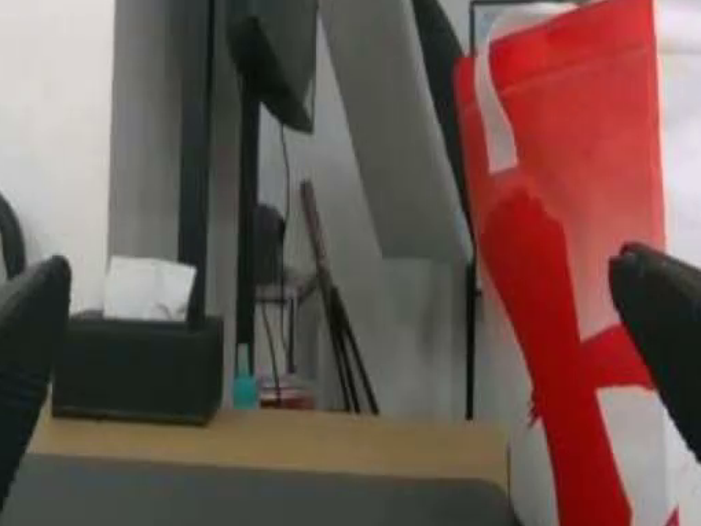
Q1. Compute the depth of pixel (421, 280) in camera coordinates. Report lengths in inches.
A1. ~141.2 inches

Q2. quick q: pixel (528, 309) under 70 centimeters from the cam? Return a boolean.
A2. true

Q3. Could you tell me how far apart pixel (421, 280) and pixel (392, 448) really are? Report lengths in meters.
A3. ~2.792 meters

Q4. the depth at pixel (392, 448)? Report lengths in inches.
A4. ~32.1 inches

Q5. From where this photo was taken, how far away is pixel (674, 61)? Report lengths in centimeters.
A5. ~36.9 centimeters

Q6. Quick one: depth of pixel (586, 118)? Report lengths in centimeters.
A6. ~38.7 centimeters

